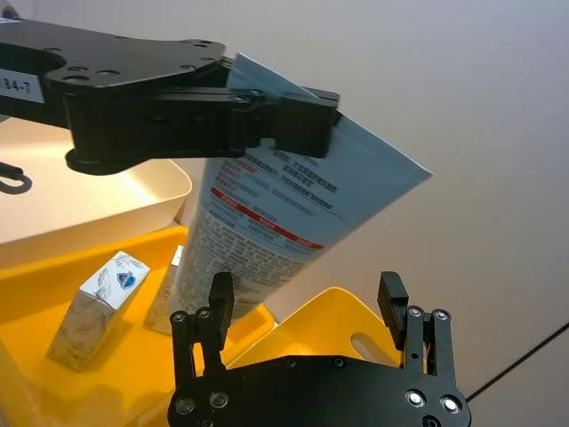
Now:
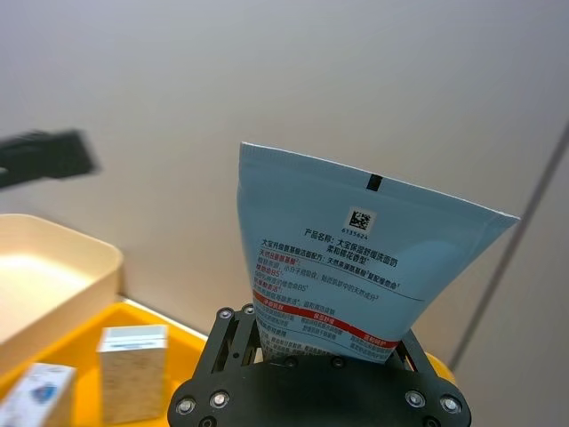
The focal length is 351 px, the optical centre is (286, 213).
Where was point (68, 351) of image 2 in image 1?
[134, 252]
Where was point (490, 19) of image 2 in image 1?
out of view
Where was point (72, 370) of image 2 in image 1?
[148, 270]
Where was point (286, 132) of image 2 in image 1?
[403, 135]
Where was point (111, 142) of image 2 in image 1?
hidden
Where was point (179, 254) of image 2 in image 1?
hidden
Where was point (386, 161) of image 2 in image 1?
[488, 197]
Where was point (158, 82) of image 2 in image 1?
[299, 44]
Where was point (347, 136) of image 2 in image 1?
[460, 160]
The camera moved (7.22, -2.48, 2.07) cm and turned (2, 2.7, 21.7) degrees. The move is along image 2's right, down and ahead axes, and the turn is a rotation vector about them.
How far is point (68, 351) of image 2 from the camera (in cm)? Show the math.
Match in image 1: (134, 252)
Lens distortion: small
With the camera's turn undone = (134, 252) rotated by (-2, -2.7, -21.7) degrees = (142, 323)
Disparity in x = 142 − 68 = 74 px
Pixels from centre = 142 − 286 = -144 px
Depth = (focal length × move right − pixels from centre × move ahead) ÷ disparity = (351 × 7.22 − (-144) × 2.07) ÷ 74 = (2534.22 − (-298.08)) ÷ 74 = 2832.3 ÷ 74 = 38.3 cm
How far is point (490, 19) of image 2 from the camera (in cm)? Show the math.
Match in image 1: out of view, so can't triangulate
Estimated depth ≈ 27.6 cm
